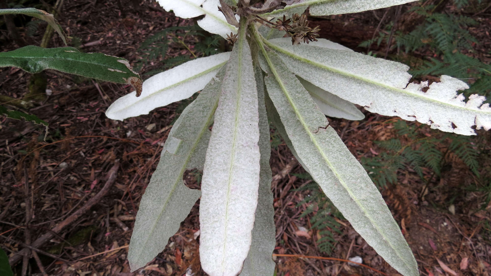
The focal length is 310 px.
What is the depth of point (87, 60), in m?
0.255
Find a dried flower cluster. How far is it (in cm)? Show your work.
Location: (297, 28)
Edge pixels: (264, 20), (318, 36)
Size in the image = √((318 - 264)² + (36 - 20)²) = 56 px
Actual size ≈ 4.8 cm
Depth = focal length × actual size / size in the image = 310 × 4.8 / 56 = 26.6 cm
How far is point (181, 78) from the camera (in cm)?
33.4
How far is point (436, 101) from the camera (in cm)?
26.0
